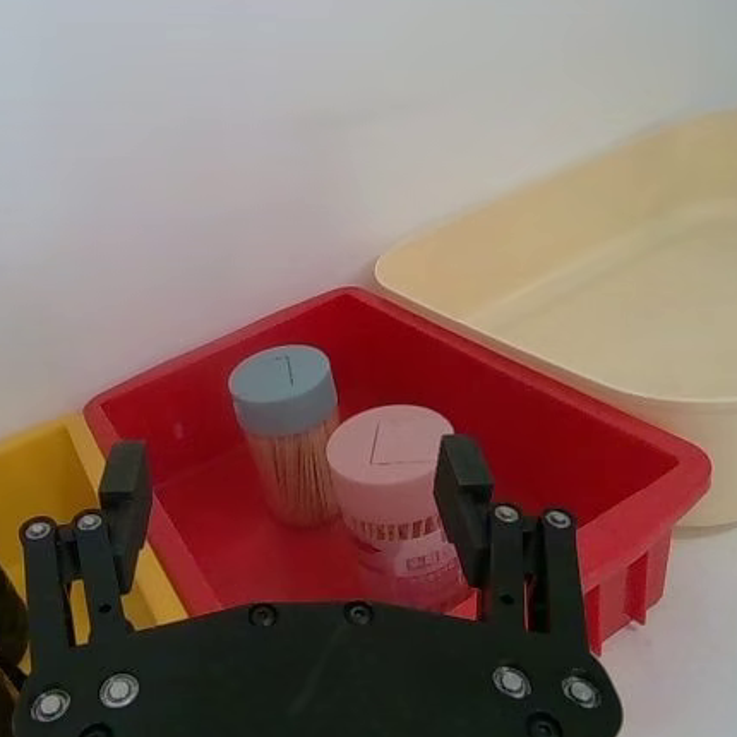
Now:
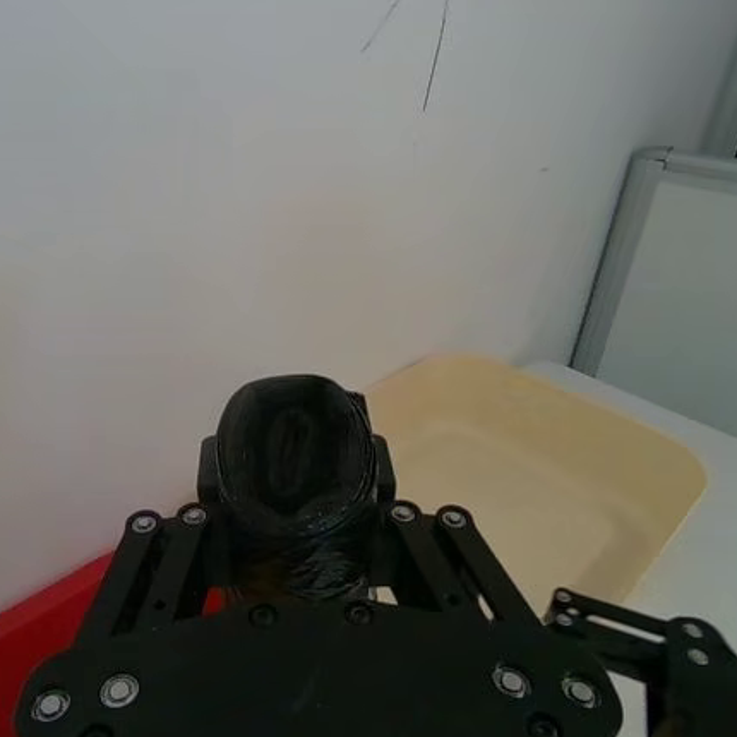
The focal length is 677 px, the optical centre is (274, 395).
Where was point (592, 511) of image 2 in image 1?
out of view
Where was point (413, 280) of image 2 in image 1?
[624, 25]
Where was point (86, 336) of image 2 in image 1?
[231, 58]
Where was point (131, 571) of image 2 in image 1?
on the gripper
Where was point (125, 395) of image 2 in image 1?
[281, 133]
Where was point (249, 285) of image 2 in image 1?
[407, 14]
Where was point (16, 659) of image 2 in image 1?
[194, 399]
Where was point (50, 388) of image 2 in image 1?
[201, 114]
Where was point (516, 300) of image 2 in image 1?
out of view
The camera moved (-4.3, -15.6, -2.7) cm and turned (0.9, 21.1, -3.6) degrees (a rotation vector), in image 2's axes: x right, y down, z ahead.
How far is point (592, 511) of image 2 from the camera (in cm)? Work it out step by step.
In image 1: out of view, so can't triangulate
Estimated depth ~ 59.0 cm
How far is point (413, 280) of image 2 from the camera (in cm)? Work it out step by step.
In image 1: (624, 25)
Lens distortion: small
With the camera's turn undone = (624, 25) rotated by (-0.9, -21.1, 3.6) degrees = (365, 91)
Disparity in y = 91 - 280 = -189 px
Pixels from centre = 91 - 395 = -304 px
Depth = (focal length * move down - pixels from centre * move ahead) / disparity = (677 * (-15.6) - (-304) * (-2.7)) / (-189) = (-10561.2 - 820.8) / (-189) = -11382 / (-189) = 60.2 cm
